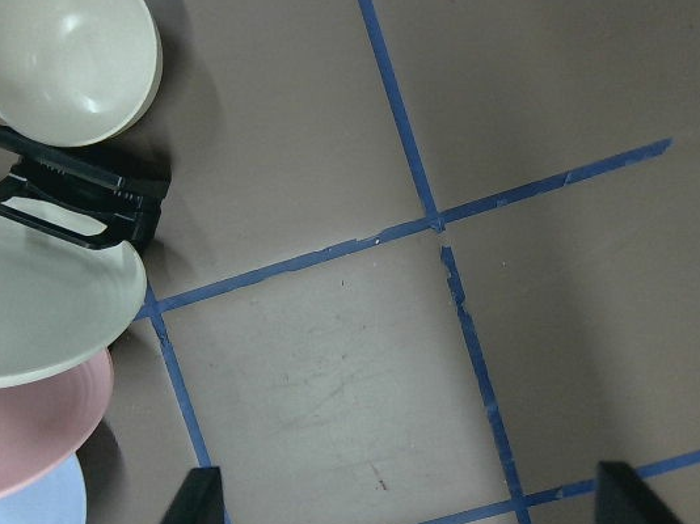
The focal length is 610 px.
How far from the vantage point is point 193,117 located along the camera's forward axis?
486 mm

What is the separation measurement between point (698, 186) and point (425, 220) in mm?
206

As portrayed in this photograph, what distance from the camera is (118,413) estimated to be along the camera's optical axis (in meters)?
0.516

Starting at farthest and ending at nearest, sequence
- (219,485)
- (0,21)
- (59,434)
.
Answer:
(0,21) → (59,434) → (219,485)

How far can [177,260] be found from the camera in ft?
1.635

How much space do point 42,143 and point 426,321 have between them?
316 mm

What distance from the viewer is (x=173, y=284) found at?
50.1 centimetres

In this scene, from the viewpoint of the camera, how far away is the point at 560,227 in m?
0.469

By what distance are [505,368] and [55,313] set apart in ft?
1.104

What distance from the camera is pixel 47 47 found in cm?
46.7

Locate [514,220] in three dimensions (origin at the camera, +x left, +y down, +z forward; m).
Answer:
(-0.128, -0.032, 0.472)

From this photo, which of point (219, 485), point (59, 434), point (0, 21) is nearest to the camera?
point (219, 485)

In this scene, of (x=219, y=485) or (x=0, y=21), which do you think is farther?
(x=0, y=21)

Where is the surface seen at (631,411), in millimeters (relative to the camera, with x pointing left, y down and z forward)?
(-222, 119, 478)

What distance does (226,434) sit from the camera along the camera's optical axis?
20.07 inches

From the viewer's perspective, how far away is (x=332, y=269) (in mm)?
489

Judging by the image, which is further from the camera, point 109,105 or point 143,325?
point 143,325

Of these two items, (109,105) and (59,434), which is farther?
(109,105)

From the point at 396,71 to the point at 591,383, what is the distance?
0.289 metres

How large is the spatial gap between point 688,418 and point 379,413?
0.798ft

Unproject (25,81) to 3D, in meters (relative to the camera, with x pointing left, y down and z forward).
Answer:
(0.246, -0.137, 0.463)

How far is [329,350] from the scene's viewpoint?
1.625 ft

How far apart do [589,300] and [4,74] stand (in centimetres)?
47.5
